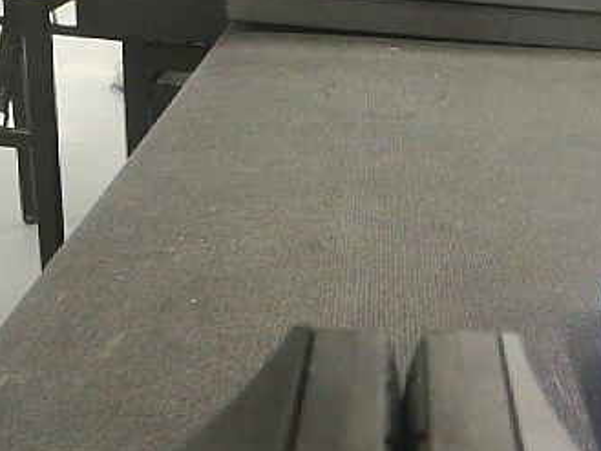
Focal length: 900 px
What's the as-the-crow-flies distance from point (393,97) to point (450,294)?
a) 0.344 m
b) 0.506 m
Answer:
a
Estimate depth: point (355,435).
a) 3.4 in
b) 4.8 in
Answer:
a
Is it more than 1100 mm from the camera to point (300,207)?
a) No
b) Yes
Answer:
a
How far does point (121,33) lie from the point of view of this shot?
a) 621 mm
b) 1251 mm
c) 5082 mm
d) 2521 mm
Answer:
b
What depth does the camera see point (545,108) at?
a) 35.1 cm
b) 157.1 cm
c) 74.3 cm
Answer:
c
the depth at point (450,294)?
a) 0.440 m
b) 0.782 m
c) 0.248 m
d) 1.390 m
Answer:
a
